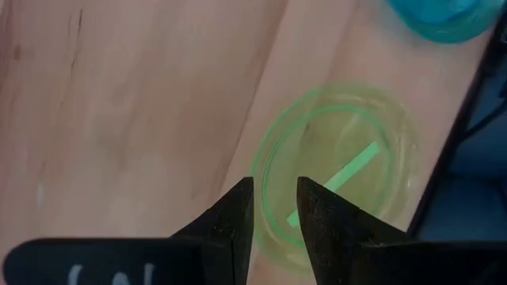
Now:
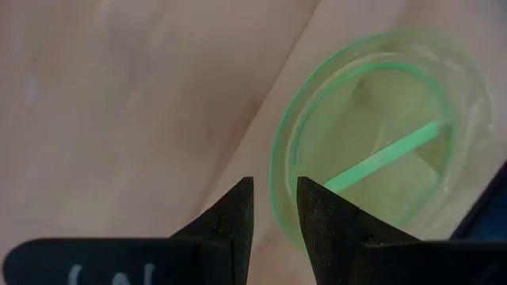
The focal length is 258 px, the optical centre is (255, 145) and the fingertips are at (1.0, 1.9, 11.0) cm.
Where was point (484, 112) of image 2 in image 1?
[409, 136]
